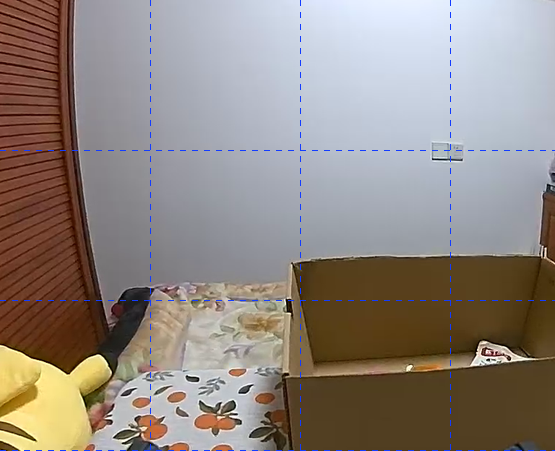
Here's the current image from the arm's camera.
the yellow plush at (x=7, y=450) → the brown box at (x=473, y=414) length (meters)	0.54
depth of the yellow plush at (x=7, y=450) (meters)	0.44
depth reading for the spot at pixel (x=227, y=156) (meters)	2.19
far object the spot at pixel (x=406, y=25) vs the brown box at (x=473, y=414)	spot at pixel (x=406, y=25)
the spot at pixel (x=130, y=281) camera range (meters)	2.33
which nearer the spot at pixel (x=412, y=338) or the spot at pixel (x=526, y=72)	spot at pixel (x=412, y=338)
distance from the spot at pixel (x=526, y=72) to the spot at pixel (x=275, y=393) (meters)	2.31
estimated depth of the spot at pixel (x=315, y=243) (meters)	2.28
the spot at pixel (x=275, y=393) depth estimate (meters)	0.45
